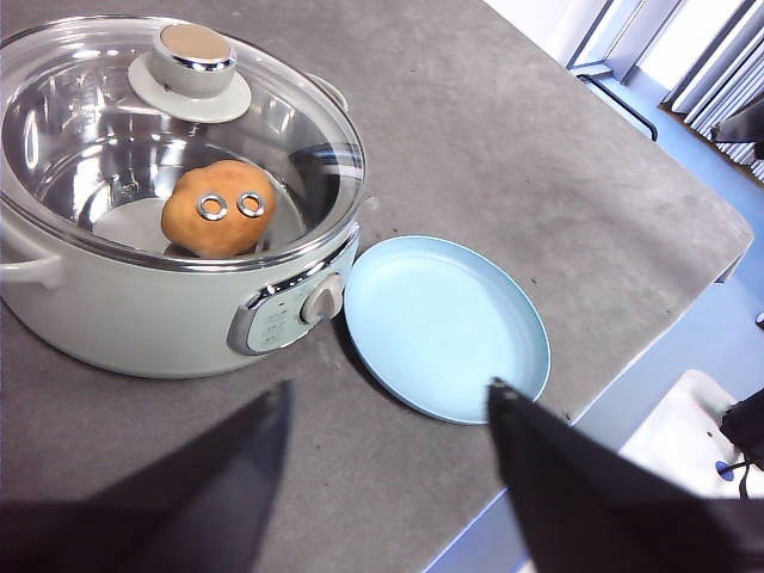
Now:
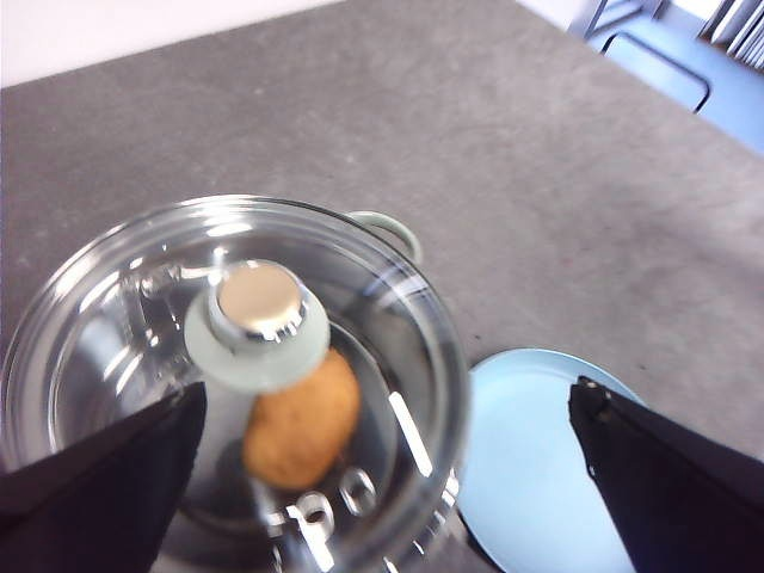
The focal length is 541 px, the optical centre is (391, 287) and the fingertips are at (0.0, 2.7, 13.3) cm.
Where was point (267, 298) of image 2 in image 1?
[202, 50]
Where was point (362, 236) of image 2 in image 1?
[298, 83]
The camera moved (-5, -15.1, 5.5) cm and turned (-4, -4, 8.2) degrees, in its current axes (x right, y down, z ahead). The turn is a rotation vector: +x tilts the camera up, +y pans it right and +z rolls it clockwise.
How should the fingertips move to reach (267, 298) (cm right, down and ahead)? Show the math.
Same point in image 1: (202, 50)
Lens distortion: small
Corrected for the turn = (202, 50) rotated by (4, 4, -8.2) degrees = (204, 37)
Parallax in y = 37 - 298 = -261 px
Pixels from centre = 37 - 287 = -250 px
Depth = (focal length × move down - pixels from centre × move ahead) / parallax = (541 × (-15.1) - (-250) × 5.5) / (-261) = (-8169.1 - (-1375)) / (-261) = -6794.1 / (-261) = 26.0 cm
Right of the camera = (x - centre x) × depth / focal length = (267 - 391) × 26.0 / 541 = -6.0 cm
Down from the camera = (y - centre y) × depth / focal length = (298 - 287) × 26.0 / 541 = 0.5 cm
Offset = (right, down, depth) - fingertips = (-6.0, 0.5, 26.0) - (0.0, 2.7, 13.3) = (-6.0, -2.2, 12.7) cm
Between the fingers? no
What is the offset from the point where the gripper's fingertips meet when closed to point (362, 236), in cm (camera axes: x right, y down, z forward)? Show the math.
Same point in image 1: (298, 83)
Lens distortion: small
Corrected for the turn = (298, 83) rotated by (4, 4, -8.2) degrees = (303, 55)
Parallax in y = 55 - 236 = -181 px
Pixels from centre = 55 - 287 = -232 px
Depth = (focal length × move down - pixels from centre × move ahead) / parallax = (541 × (-15.1) - (-232) × 5.5) / (-181) = (-8169.1 - (-1276)) / (-181) = -6893.1 / (-181) = 38.1 cm
Right of the camera = (x - centre x) × depth / focal length = (362 - 391) × 38.1 / 541 = -2.0 cm
Down from the camera = (y - centre y) × depth / focal length = (236 - 287) × 38.1 / 541 = -3.6 cm
Offset = (right, down, depth) - fingertips = (-2.0, -3.6, 38.1) - (0.0, 2.7, 13.3) = (-2.0, -6.3, 24.8) cm
Between the fingers? no
